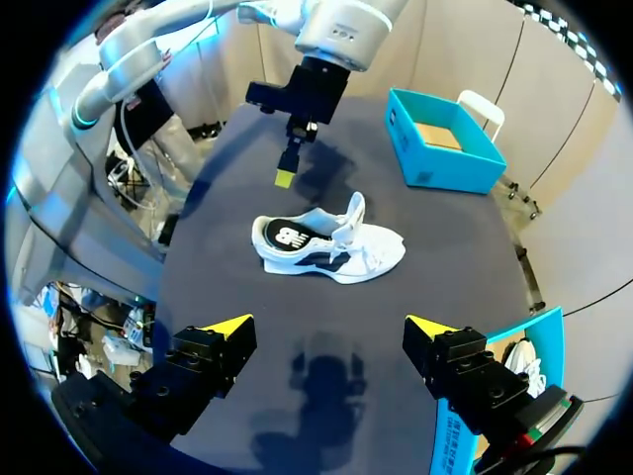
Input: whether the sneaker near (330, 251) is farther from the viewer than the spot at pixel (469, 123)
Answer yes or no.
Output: no
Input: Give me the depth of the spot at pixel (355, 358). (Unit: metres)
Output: 0.341 metres
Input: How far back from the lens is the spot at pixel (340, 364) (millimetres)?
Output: 336 millimetres
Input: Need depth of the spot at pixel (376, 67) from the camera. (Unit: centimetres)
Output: 121.5 centimetres
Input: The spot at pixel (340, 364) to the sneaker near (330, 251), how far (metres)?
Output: 0.209 metres
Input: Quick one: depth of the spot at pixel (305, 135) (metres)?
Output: 0.210 metres
